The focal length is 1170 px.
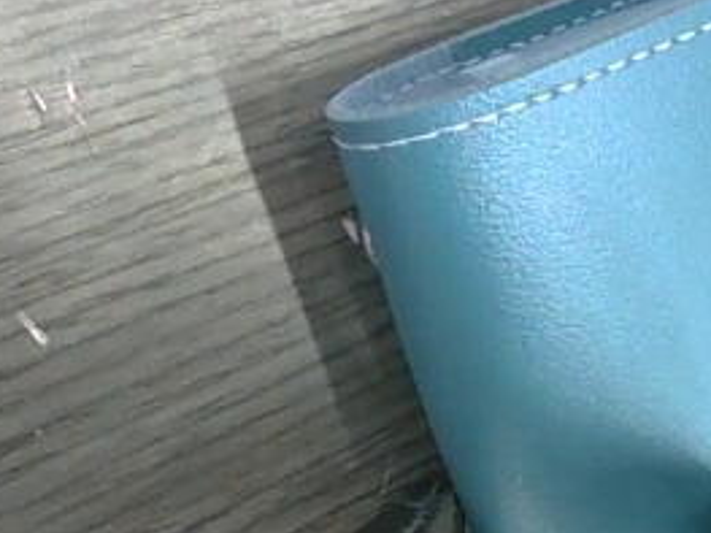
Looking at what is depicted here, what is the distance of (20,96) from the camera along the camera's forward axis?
0.119 m

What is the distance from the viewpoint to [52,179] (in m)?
0.122

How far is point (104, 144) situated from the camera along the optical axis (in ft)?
0.404

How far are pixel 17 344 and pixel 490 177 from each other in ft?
0.162

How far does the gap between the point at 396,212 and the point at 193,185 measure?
2.2 centimetres

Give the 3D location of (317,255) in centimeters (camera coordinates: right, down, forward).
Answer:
(-0.4, -0.1, 13.5)

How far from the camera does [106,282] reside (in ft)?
0.415

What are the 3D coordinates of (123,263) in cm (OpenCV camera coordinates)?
(-2.3, 0.0, 12.7)

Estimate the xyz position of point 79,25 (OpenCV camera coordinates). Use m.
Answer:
(-0.025, -0.022, 0.120)

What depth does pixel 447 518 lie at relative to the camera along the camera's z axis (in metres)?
0.131

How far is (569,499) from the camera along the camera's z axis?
0.434 ft

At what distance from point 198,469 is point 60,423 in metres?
0.016

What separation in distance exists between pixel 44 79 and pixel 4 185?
11mm

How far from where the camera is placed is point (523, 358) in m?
0.125

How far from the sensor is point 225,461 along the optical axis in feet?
0.448

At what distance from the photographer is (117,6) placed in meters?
0.121
